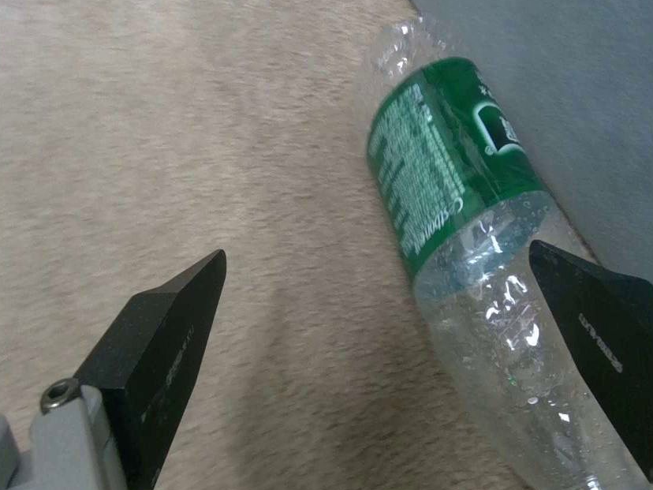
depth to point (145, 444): 8.3 centimetres
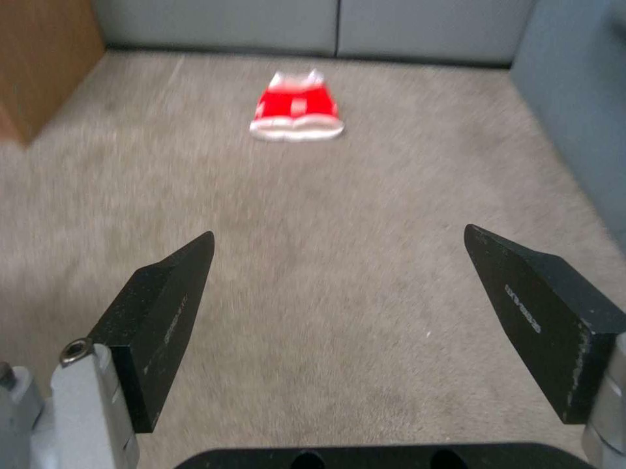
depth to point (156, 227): 44.8 centimetres
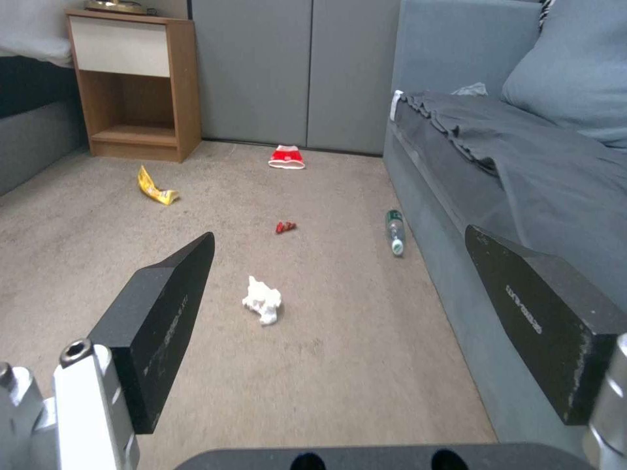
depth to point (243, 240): 90.6 centimetres
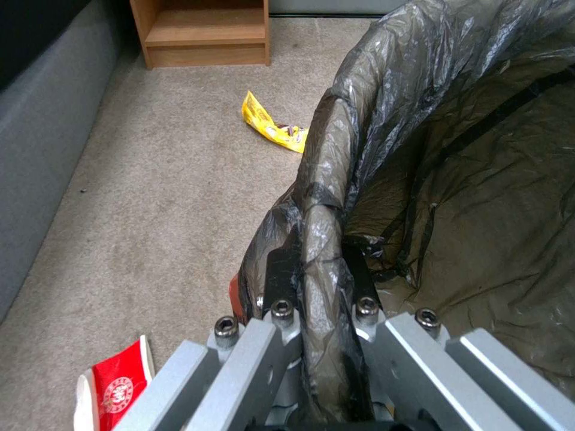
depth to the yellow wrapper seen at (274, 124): 68.2 centimetres
